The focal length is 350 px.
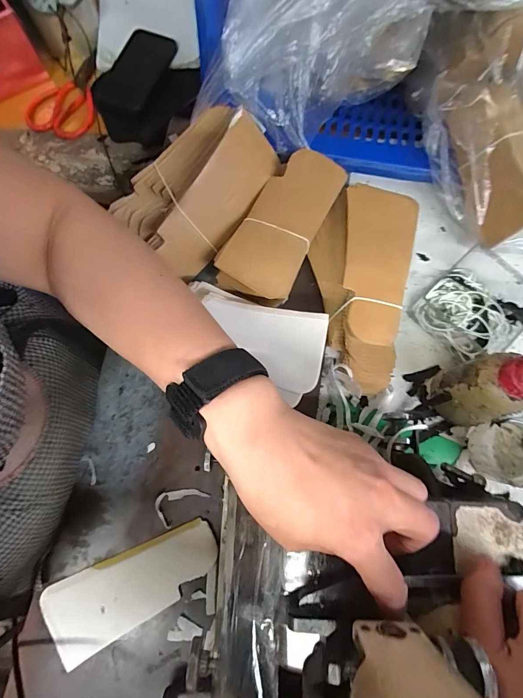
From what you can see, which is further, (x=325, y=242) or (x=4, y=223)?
(x=325, y=242)

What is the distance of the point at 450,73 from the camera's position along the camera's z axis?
0.390 metres

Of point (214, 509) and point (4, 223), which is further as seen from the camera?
point (214, 509)

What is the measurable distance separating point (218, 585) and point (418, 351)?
326 mm

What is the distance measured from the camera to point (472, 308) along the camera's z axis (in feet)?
1.290

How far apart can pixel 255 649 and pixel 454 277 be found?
413 millimetres

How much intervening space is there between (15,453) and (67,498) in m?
0.124

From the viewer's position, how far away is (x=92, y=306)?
229 mm

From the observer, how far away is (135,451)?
38.4cm

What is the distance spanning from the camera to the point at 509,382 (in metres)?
0.286

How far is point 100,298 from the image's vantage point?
22.2 cm

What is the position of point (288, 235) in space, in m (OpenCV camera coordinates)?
(0.029, -0.121, 0.372)

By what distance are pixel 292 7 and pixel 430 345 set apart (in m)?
0.364

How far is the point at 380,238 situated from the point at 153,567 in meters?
0.420

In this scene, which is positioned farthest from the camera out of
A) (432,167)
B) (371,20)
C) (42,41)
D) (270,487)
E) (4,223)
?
(42,41)

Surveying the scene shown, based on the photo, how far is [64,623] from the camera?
33.8 cm

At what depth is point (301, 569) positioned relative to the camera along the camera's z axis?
22.7 centimetres

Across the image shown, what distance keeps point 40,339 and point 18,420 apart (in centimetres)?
11.5

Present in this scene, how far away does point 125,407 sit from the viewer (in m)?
0.396

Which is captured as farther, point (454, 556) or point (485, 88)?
point (485, 88)

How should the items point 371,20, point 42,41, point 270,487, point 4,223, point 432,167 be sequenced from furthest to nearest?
point 42,41, point 432,167, point 371,20, point 4,223, point 270,487

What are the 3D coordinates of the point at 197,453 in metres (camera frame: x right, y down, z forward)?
(-0.069, 0.114, 0.380)

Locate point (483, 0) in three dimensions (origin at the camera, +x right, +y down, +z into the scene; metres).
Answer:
(0.186, -0.292, 0.293)
